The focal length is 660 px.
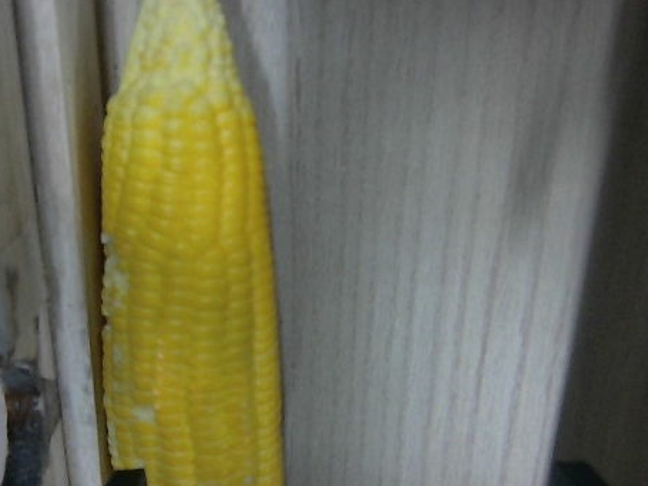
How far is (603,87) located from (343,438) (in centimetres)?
14.5

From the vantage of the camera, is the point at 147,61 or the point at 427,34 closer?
the point at 147,61

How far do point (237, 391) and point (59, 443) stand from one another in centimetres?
5.0

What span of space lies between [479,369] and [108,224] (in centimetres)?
13.7

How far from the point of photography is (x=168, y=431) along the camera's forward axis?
183 mm

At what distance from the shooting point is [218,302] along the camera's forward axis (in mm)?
179

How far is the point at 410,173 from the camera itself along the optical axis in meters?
0.210

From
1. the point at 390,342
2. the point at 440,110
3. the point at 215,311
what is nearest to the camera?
the point at 215,311

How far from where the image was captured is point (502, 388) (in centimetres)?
24.0

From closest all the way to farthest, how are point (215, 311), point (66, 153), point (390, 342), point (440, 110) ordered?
point (66, 153) → point (215, 311) → point (440, 110) → point (390, 342)

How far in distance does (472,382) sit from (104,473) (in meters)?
0.127

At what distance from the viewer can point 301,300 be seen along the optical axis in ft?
0.721

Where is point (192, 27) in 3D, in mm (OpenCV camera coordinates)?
(-35, -57, 173)

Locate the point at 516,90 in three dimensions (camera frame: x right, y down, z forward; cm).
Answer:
(5.9, -4.7, 20.6)

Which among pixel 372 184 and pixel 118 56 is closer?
pixel 118 56

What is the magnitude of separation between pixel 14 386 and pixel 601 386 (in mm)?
197

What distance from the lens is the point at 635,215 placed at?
225 mm

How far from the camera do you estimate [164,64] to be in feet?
0.559

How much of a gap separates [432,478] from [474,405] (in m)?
0.032

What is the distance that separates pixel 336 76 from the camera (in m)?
0.198

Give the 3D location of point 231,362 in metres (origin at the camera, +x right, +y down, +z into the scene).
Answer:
(-0.026, 0.034, 0.186)

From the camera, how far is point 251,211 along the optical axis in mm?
180

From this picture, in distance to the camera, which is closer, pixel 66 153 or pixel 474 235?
pixel 66 153
